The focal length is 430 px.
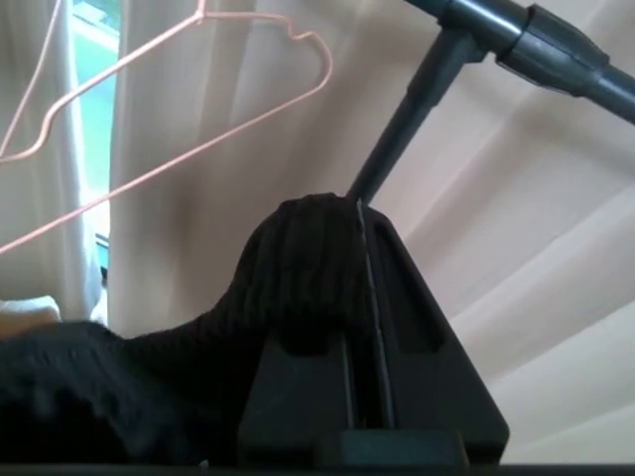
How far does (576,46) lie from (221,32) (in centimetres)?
37.6

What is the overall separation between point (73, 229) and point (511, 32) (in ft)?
2.755

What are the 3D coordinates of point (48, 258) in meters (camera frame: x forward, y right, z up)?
(0.975, -0.625, -0.047)

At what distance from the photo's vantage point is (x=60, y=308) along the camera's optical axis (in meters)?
1.120

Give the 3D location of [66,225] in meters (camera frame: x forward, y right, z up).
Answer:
(0.810, -0.482, 0.025)

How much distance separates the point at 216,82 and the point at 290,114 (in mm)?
99

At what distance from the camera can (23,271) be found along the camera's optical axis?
3.337 feet

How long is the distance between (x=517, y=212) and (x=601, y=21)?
0.250 meters

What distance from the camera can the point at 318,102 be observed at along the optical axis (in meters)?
0.508

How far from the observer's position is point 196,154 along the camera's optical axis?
25.05 inches

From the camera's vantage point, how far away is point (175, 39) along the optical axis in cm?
48.5

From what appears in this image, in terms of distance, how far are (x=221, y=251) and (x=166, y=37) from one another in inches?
16.75

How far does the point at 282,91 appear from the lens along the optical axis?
514 mm

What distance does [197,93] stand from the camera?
54.5cm

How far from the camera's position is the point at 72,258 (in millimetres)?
893

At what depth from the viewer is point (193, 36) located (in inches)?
18.81

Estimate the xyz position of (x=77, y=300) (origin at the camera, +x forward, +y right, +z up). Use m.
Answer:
(1.036, -0.591, -0.154)
